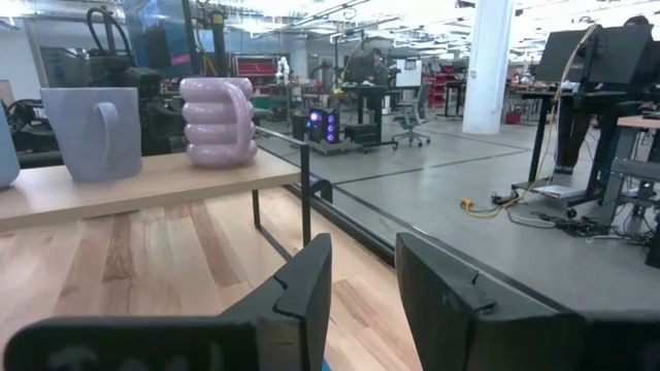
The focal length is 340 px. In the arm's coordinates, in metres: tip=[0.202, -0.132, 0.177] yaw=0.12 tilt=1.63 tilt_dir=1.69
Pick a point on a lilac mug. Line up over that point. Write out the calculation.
Lilac mug: pixel (219, 111)
Going straight down, the gripper lands: below the picture
Error right in the picture ~ -0.141 m
Error up in the picture ~ 0.296 m
Picture right, in the arm's axes = (cos(yaw), sin(yaw)) = (cos(0.12), sin(0.12)) = (0.993, 0.120)
Picture up, in the arm's axes = (-sin(yaw), cos(yaw)) = (-0.120, 0.993)
Move = error right * picture right + error up * picture up = -0.141 * (0.993, 0.120) + 0.296 * (-0.120, 0.993) = (-0.176, 0.277) m
Target = tip + move = (0.202, -0.132) + (-0.176, 0.277) = (0.026, 0.145) m
Distance to move = sqrt((-0.176)**2 + 0.277**2) = 0.328 m
Lined up before moving (within 0.02 m)? 0.328 >= 0.02, so no
